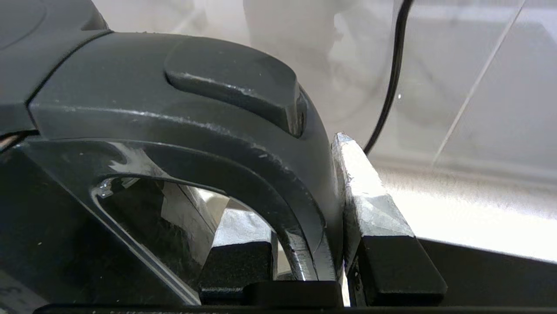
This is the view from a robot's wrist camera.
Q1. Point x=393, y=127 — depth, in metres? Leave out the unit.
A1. 0.30

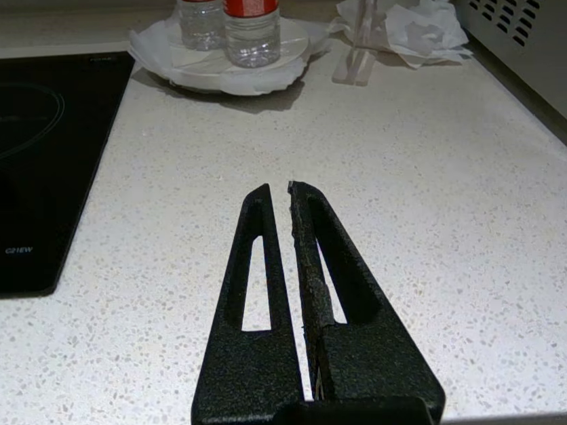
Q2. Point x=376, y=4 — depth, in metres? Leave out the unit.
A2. 0.60

